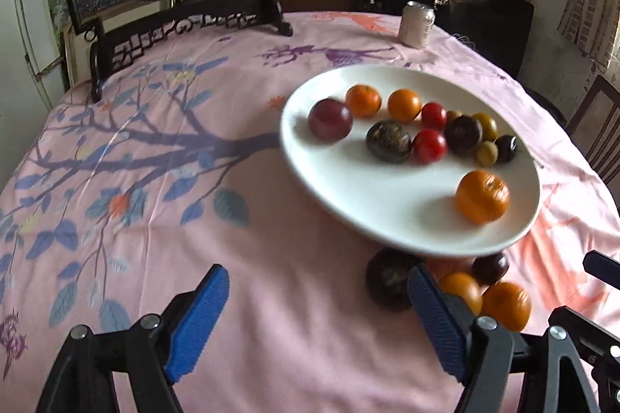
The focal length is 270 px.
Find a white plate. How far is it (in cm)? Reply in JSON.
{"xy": [402, 205], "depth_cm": 21.0}
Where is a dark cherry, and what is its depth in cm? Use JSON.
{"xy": [507, 143], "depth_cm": 23.1}
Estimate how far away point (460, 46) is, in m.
0.501
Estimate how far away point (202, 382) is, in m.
0.124
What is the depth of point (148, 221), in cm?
19.3
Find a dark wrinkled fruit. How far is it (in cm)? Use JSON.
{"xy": [388, 139], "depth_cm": 22.7}
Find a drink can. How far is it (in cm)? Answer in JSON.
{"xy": [417, 16], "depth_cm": 41.7}
